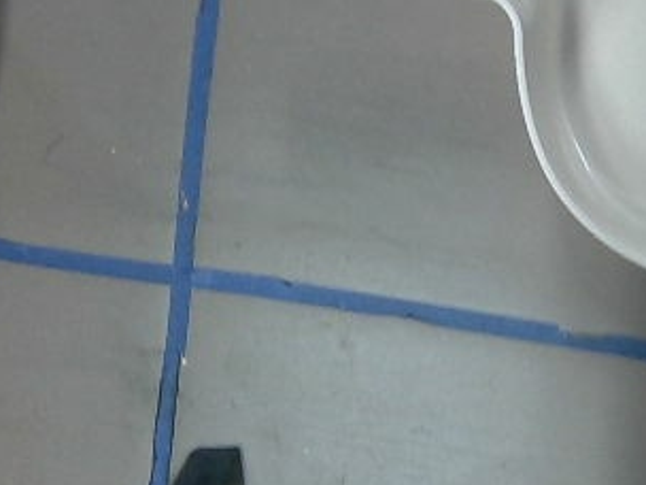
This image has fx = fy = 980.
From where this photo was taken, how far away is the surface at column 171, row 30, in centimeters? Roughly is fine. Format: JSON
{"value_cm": 48}

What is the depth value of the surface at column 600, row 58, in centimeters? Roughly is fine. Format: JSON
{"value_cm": 43}

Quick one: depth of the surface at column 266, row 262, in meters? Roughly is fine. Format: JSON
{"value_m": 0.48}

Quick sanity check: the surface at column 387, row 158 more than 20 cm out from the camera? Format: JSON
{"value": true}

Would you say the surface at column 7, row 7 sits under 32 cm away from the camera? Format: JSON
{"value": false}

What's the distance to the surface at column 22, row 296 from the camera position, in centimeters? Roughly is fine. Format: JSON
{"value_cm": 51}

